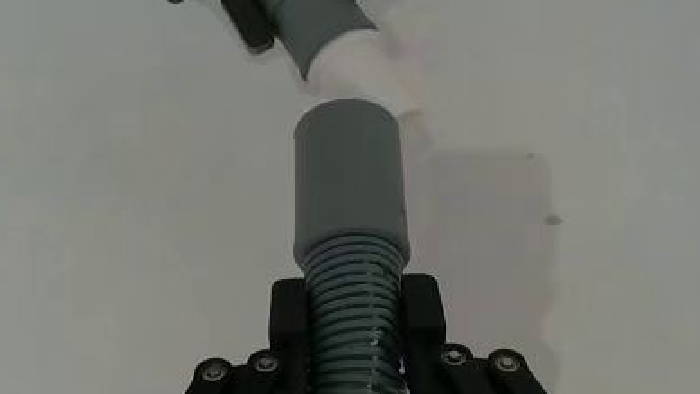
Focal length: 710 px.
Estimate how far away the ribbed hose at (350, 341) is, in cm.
16.1
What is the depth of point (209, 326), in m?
0.222
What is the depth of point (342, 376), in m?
0.155
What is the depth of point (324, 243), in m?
0.168
